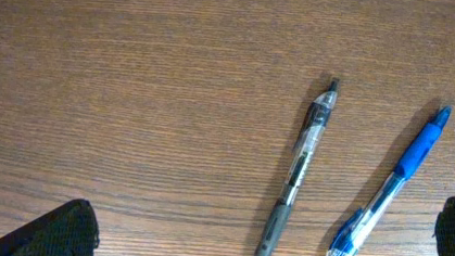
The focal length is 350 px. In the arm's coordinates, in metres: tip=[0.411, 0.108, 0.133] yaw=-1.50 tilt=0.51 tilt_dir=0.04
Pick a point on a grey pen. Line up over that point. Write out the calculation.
Grey pen: pixel (316, 120)
Where the gripper would land: (266, 154)
Offset right in the picture ≈ 0.033 m
Offset up in the picture ≈ 0.024 m
Picture right, in the arm's axes = (cos(yaw), sin(yaw)) = (cos(-1.50), sin(-1.50)) = (0.071, -0.997)
Picture up, in the arm's axes = (-sin(yaw), cos(yaw)) = (0.997, 0.071)
Move = offset right × picture right + offset up × picture up = 0.033 × (0.071, -0.997) + 0.024 × (0.997, 0.071) = (0.026, -0.031) m
Goal = tip + move = (0.411, 0.108) + (0.026, -0.031) = (0.437, 0.077) m
Distance to move = √(0.026² + (-0.031)²) = 0.040 m
Already lined up (within 0.02 m)? 0.040 ≥ 0.02, so no
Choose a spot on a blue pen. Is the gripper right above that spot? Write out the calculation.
Blue pen: pixel (352, 234)
Where the gripper would land: (266, 154)
Offset right in the picture ≈ 0.057 m
Offset up in the picture ≈ -0.051 m
Picture right, in the arm's axes = (cos(yaw), sin(yaw)) = (cos(-1.50), sin(-1.50)) = (0.071, -0.997)
Picture up, in the arm's axes = (-sin(yaw), cos(yaw)) = (0.997, 0.071)
Move = offset right × picture right + offset up × picture up = 0.057 × (0.071, -0.997) + (-0.051) × (0.997, 0.071) = (-0.047, -0.060) m
Goal = tip + move = (0.411, 0.108) + (-0.047, -0.060) = (0.364, 0.048) m
Distance to move = √((-0.047)² + (-0.060)²) = 0.076 m
Lined up (within 0.02 m)? 0.076 ≥ 0.02, so no
